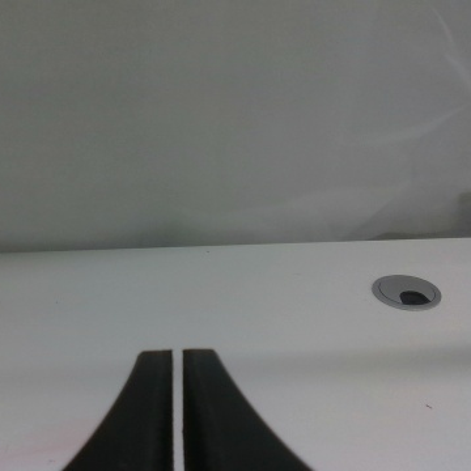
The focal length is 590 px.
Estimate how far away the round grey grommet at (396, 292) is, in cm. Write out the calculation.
Physical size ~ 5.5 cm
Opposite edges: (373, 292), (440, 292)
Size in the image = 440 - 373 = 67 px
Depth = focal length * physical size / size in the image = 590 * 5.5 / 67 = 48.4 cm
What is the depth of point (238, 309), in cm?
49.7
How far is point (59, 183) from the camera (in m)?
0.589
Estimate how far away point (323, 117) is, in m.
0.568
